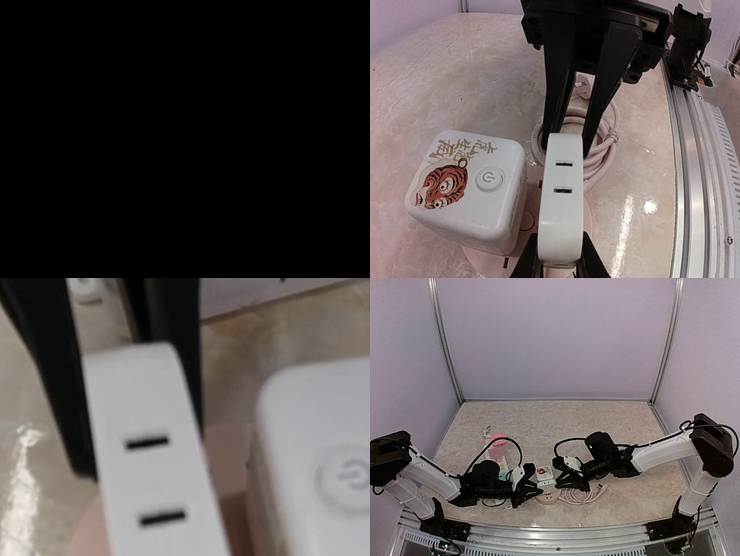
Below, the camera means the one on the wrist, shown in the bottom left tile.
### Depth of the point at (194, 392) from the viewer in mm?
Looks like 123 millimeters.

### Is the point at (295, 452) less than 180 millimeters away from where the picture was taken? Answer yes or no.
yes

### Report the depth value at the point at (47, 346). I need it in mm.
I'd estimate 112 millimeters.

